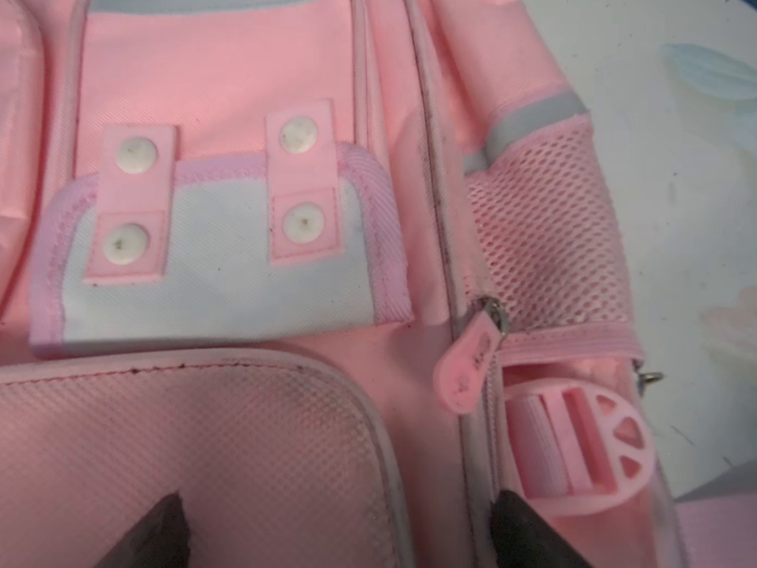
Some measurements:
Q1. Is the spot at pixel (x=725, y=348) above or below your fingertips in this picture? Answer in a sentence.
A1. The spot at pixel (x=725, y=348) appears above the fingertips in the picture.

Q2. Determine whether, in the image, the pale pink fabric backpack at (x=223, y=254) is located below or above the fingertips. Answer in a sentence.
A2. The pale pink fabric backpack at (x=223, y=254) appears above the fingertips in the image.

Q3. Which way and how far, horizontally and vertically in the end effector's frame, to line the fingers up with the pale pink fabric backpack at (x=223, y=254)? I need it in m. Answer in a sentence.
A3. The sideways and vertical offset from the gripper's axis to the pale pink fabric backpack at (x=223, y=254) is 0.035 meters left and 0.046 meters up.

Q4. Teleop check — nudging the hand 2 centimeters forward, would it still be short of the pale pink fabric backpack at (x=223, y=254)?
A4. yes

